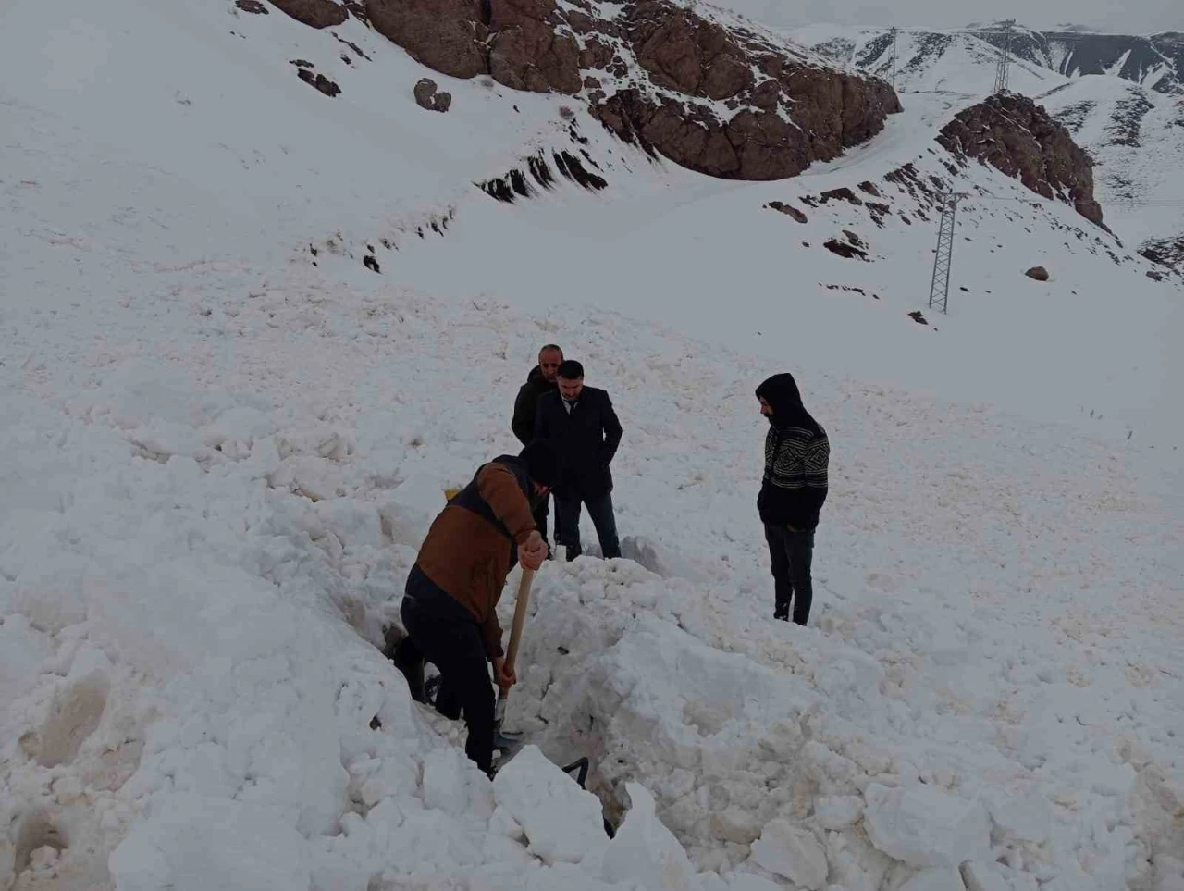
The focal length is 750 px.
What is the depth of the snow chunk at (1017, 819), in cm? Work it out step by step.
Edge pixels: (989, 812), (1053, 812)
Actual size ≈ 31.1 cm
Size in the image = 1053 − 989 = 64 px
Depth = focal length × actual size ÷ size in the image = 750 × 31.1 ÷ 64 = 364.5 cm
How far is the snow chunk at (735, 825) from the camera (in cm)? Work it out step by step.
Edge pixels: (709, 825), (761, 825)
Actual size ≈ 24.5 cm
Size in the image = 761 − 709 = 52 px
Depth = focal length × actual size ÷ size in the image = 750 × 24.5 ÷ 52 = 353.4 cm
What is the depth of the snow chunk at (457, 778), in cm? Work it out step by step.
Edge pixels: (420, 785), (491, 785)
Actual size ≈ 28.6 cm
Size in the image = 491 − 420 = 71 px
Depth = focal length × actual size ÷ size in the image = 750 × 28.6 ÷ 71 = 302.1 cm
